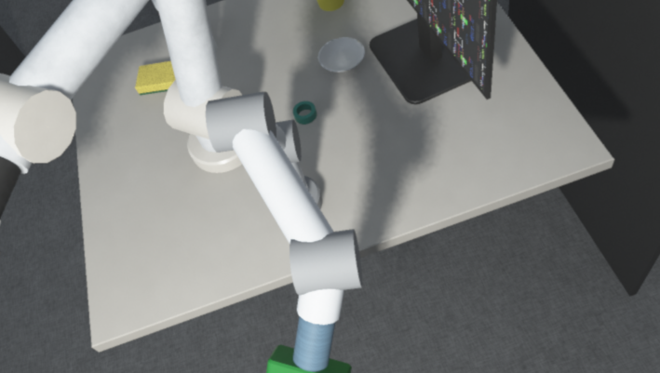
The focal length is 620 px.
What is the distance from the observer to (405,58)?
1317 millimetres

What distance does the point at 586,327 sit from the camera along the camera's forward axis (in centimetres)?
173.8

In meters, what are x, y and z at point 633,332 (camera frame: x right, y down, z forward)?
(0.835, 0.402, 1.710)

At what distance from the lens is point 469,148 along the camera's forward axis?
46.30 inches

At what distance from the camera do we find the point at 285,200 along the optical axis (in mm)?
750

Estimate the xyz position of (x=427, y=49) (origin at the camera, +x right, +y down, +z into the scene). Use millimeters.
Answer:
(203, -285, 1285)

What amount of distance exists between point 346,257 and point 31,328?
1.71 m

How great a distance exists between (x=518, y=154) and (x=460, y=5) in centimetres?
30.9

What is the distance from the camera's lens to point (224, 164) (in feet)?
4.01

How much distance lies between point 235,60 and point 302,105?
0.776 feet

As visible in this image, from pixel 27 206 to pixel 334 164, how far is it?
1612 mm

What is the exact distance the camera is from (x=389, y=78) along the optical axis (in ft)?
4.29

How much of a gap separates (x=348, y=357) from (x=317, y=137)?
820 millimetres

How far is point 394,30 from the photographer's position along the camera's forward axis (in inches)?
53.88

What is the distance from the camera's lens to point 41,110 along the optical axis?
33.19 inches

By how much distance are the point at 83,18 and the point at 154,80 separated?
51.5 cm

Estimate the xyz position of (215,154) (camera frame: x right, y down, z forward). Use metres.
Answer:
(-0.228, -0.063, 1.229)

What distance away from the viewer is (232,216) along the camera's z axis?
1.19m
